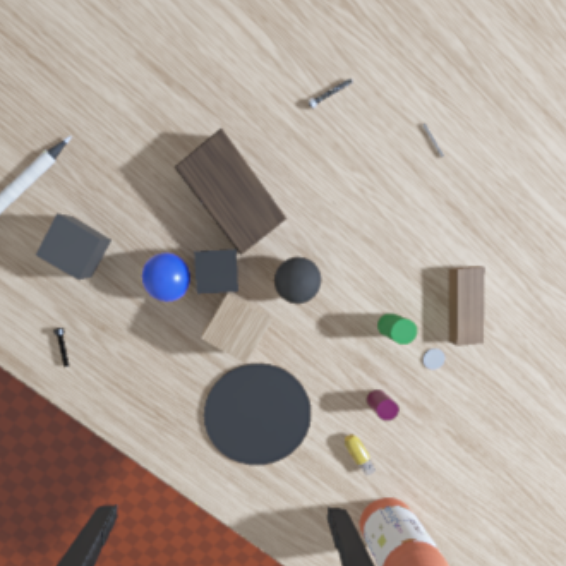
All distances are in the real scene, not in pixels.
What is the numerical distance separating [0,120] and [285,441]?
1.198 feet

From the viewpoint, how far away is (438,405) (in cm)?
43.5

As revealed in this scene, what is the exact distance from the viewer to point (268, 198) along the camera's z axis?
1.212 feet

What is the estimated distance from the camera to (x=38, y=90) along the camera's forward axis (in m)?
0.37

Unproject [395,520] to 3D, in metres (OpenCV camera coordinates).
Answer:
(0.103, 0.220, 0.398)

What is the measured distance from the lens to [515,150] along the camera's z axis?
424 millimetres

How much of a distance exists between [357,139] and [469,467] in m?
0.33

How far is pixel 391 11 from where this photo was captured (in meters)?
0.40

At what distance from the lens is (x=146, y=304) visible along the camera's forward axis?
1.290 ft

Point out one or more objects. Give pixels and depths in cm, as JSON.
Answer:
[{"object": "block", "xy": [230, 191], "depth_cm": 36.5}, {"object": "cylinder", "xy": [397, 328], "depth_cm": 38.5}, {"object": "ball", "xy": [165, 276], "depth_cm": 35.5}, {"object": "coaster", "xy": [258, 414], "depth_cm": 40.9}, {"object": "cube", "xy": [235, 326], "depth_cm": 36.2}]

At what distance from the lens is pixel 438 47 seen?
1.342 ft

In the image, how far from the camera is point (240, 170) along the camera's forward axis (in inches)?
14.37

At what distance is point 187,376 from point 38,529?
38.80 inches

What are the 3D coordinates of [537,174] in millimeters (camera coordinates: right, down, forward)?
(216, -88, 428)
